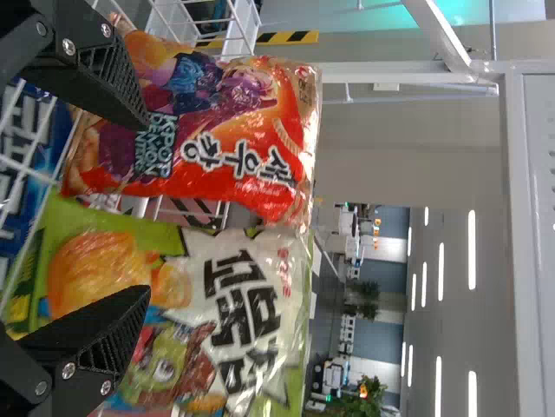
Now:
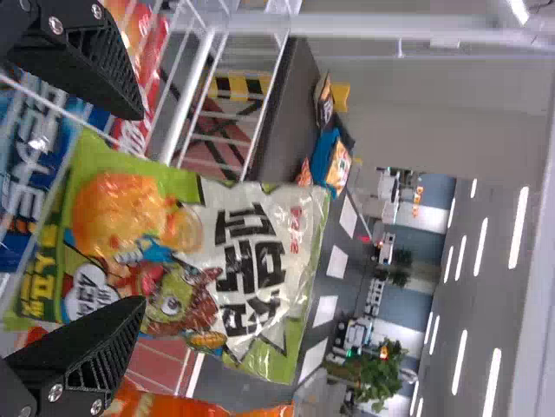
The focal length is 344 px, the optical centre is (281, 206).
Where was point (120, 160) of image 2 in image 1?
[94, 217]
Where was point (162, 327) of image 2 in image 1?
[155, 396]
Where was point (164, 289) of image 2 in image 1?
[155, 353]
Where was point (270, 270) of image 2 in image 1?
[264, 317]
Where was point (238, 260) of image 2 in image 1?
[232, 310]
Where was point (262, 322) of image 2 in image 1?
[262, 374]
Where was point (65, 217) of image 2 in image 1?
[39, 285]
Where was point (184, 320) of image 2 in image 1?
[178, 385]
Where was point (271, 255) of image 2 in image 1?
[265, 301]
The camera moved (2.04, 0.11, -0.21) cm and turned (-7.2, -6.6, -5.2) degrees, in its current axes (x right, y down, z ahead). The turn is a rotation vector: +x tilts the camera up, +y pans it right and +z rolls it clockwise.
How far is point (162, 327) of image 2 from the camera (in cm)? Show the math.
In image 1: (155, 396)
Lens distortion: small
Without the rotation = (155, 396) rotated by (7.2, 6.6, 5.2) degrees = (191, 328)
Disparity in x = 191 - 162 = 29 px
Pixels from centre = 191 - 281 = -90 px
Depth = (focal length · move right - pixels from centre · move ahead) / disparity = (344 · 2.04 - (-90) · (-0.21)) / 29 = (701.76 - 18.9) / 29 = 682.86 / 29 = 23.5 cm
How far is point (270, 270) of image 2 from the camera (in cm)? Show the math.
In image 1: (264, 317)
Lens distortion: small
Without the rotation = (264, 317) rotated by (7.2, 6.6, 5.2) degrees = (296, 271)
Disparity in x = 296 - 270 = 26 px
Pixels from centre = 296 - 281 = 15 px
Depth = (focal length · move right - pixels from centre · move ahead) / disparity = (344 · 2.04 - 15 · (-0.21)) / 26 = (701.76 - (-3.15)) / 26 = 704.91 / 26 = 27.1 cm
